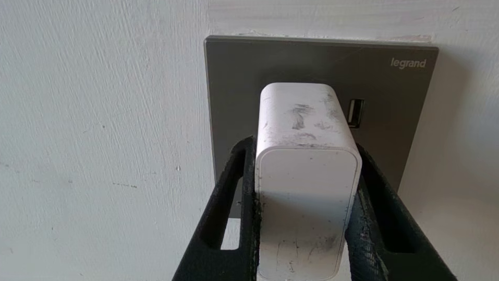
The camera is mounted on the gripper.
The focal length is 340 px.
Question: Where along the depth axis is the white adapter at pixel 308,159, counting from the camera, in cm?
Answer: approximately 9.3 centimetres

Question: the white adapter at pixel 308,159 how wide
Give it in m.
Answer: approximately 0.029 metres

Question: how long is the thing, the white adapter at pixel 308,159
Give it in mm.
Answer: approximately 70 millimetres

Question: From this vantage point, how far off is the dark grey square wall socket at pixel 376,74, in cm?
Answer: approximately 13.6 centimetres

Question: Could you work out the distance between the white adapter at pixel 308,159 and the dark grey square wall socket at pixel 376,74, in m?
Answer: approximately 0.064 metres

